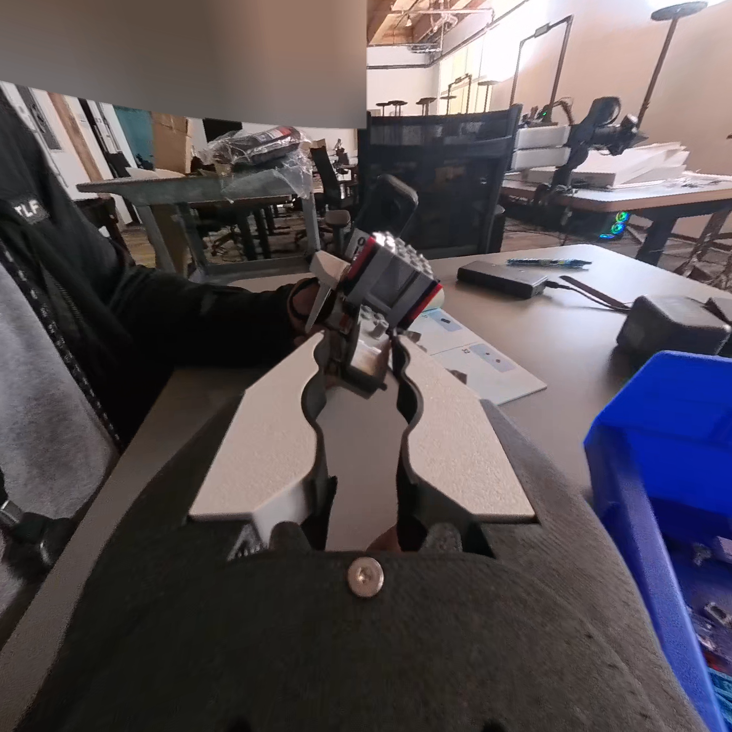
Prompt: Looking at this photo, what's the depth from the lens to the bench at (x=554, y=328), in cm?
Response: I'd say 38.9 centimeters.

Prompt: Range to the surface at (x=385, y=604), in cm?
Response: 4.7 centimeters from the camera.

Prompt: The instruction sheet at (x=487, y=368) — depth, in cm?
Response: Maybe 33.0 centimeters.

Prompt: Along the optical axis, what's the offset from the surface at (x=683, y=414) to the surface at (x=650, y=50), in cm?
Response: My estimate is 303.6 centimeters.

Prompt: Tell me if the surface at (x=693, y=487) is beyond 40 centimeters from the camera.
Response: no

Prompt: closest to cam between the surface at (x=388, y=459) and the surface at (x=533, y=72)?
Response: The surface at (x=388, y=459), it seems.

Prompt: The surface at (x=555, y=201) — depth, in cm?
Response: Close to 111.4 centimeters.

